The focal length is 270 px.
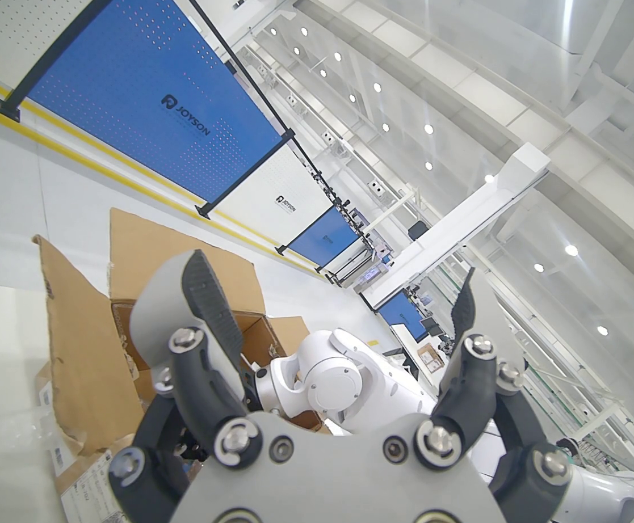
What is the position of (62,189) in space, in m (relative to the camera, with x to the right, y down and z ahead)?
(-1.322, -0.375, 1.435)

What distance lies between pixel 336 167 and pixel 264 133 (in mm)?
8439

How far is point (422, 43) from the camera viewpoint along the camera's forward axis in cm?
750.7

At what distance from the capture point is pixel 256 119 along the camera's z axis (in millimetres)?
2258

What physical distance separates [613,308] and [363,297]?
283.54 inches

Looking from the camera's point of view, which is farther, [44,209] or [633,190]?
[633,190]

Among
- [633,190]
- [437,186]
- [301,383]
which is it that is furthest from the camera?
[437,186]

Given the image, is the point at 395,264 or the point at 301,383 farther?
the point at 395,264

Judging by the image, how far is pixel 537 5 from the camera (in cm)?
477.0

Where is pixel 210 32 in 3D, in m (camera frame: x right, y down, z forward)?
(-0.685, -1.455, 1.686)

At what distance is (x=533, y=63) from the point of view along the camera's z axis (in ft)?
18.66

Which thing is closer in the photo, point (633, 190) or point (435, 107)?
point (633, 190)

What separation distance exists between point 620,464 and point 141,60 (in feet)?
44.13

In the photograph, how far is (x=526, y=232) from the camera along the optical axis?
799.4 cm

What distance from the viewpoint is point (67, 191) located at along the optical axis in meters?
1.45

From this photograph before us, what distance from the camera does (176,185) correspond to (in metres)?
2.39

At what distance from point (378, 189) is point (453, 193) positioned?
8.604 feet

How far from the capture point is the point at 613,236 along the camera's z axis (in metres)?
5.68

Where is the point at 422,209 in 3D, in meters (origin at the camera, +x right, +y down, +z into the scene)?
(3.862, -1.904, 9.628)

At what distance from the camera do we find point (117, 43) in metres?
1.48

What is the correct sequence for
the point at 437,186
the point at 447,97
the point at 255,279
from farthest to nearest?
the point at 437,186
the point at 447,97
the point at 255,279

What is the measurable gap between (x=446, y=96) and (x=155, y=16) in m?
8.57

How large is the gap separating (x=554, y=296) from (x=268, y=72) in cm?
1350.8
